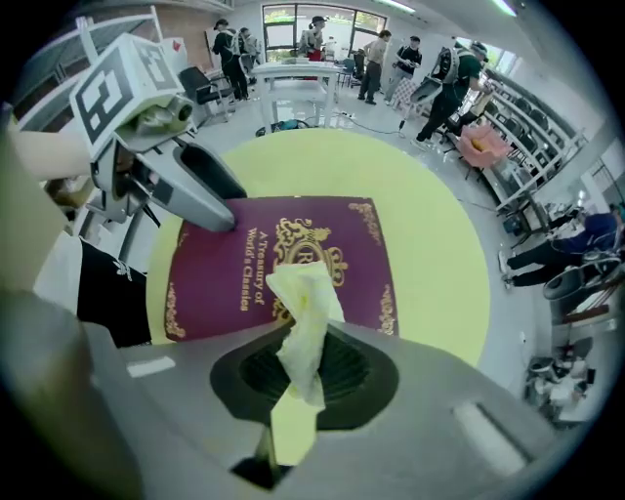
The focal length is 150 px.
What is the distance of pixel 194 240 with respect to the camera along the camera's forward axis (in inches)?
5.16

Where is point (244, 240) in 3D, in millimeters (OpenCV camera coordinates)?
(-63, -5, 135)

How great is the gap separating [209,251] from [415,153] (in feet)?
7.635

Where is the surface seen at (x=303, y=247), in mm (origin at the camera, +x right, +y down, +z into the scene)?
(-6, 1, 136)

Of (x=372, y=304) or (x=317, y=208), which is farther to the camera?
(x=317, y=208)

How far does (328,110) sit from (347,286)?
1.337 metres

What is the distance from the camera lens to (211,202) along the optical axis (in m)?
0.108

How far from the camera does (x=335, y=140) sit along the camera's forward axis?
27.5 centimetres

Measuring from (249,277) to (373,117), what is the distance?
2914 mm

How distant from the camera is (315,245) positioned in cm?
13.8

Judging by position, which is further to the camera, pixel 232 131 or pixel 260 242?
pixel 232 131

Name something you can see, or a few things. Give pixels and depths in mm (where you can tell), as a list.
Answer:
- book [225, 273]: 123 mm
- pale yellow cloth [305, 312]

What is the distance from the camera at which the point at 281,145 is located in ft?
0.850

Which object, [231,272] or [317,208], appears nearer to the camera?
[231,272]

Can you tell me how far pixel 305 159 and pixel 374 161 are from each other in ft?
0.459

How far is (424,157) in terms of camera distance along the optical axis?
1.470 m

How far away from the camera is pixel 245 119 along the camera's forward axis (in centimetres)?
163.7

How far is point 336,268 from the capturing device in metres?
0.132
